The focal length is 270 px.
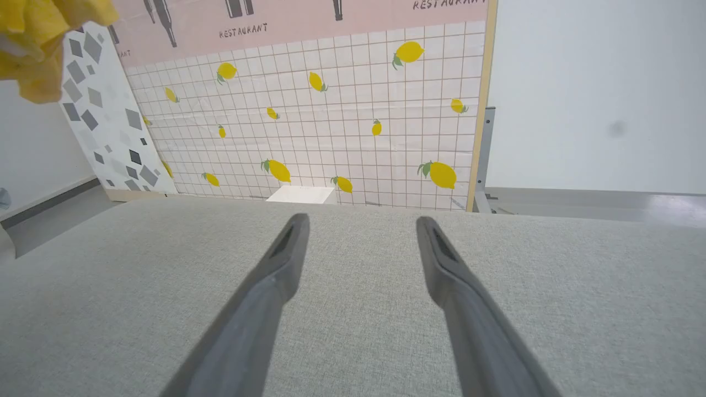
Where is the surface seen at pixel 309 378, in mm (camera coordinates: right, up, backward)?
(-30, -130, -192)

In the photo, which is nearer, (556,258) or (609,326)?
(609,326)

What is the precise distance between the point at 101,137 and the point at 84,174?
72.4 cm

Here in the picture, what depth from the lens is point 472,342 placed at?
0.204ft

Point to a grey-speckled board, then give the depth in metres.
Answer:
(105,121), 1.167 metres

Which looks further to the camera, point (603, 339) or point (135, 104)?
point (135, 104)

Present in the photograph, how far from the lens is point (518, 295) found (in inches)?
9.30

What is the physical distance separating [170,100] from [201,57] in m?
0.241

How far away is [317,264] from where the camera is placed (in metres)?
0.299

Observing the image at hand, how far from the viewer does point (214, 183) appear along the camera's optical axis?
1.172 metres

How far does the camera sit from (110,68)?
1023 millimetres

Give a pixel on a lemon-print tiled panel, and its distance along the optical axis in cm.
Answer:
(342, 121), 87.3 cm

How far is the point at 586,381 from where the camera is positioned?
0.168m

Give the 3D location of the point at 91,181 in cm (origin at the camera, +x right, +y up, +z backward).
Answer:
(-170.1, 10.5, -171.7)

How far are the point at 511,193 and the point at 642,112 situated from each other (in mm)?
439

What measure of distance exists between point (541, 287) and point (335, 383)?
0.644 feet

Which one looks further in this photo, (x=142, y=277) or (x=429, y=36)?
(x=429, y=36)

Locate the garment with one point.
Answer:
(32, 49)

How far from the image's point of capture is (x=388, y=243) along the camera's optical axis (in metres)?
0.322

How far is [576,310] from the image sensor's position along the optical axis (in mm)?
216

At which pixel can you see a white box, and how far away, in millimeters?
[301, 194], 977 millimeters
